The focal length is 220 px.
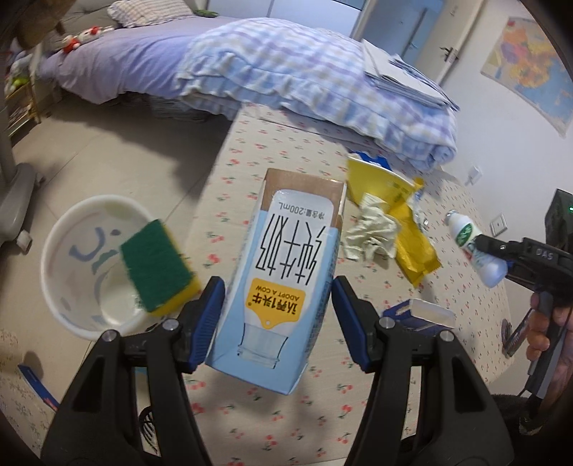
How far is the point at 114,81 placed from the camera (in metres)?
0.52

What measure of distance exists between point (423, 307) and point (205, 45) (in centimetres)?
64.6

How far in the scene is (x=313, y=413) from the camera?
15.8cm

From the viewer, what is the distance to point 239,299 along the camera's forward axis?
0.10 metres

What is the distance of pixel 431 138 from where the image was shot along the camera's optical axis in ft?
1.19

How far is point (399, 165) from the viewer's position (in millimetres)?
459

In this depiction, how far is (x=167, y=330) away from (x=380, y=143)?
1.574ft

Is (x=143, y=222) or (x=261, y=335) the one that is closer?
(x=261, y=335)

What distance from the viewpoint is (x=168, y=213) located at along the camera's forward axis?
23.01 inches

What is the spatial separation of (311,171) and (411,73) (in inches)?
15.47

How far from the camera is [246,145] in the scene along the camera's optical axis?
0.34 meters

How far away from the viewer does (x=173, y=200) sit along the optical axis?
612mm

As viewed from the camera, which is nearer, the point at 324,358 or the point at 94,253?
the point at 324,358

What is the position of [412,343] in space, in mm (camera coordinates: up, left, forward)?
(-46, -52, 65)

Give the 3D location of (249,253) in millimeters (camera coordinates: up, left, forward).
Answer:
(-14, 14, 109)

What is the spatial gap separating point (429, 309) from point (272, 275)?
21.0 centimetres

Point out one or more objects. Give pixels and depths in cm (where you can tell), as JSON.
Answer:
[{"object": "white bin", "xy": [61, 258]}, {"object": "folded plaid quilt", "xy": [304, 75], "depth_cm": 37.5}, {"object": "light blue milk carton", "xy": [279, 272], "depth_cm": 10.4}, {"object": "grey stand", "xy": [18, 186]}, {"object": "small blue box", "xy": [419, 315], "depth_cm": 18.6}]

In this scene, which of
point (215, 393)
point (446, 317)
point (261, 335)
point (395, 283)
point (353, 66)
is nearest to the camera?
point (261, 335)
